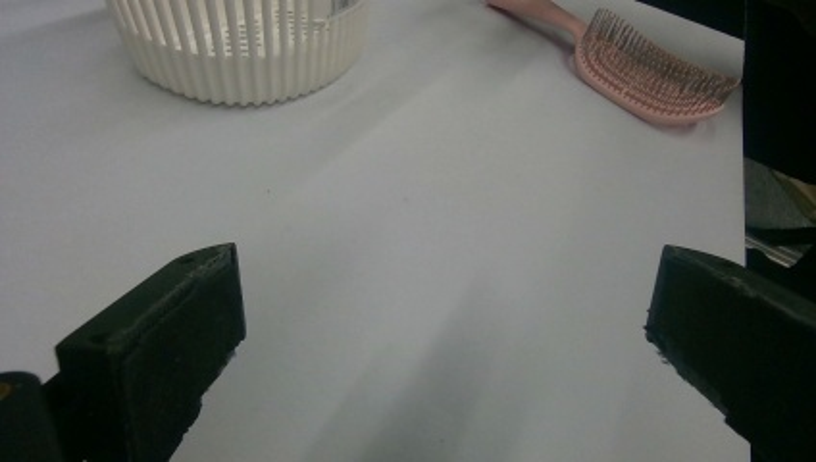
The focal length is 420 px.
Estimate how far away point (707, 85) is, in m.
0.317
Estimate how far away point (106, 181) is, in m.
0.186
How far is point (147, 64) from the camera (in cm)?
21.7
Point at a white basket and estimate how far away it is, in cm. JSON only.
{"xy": [233, 52], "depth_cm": 20.3}
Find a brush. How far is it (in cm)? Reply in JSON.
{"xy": [661, 87], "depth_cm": 31.4}
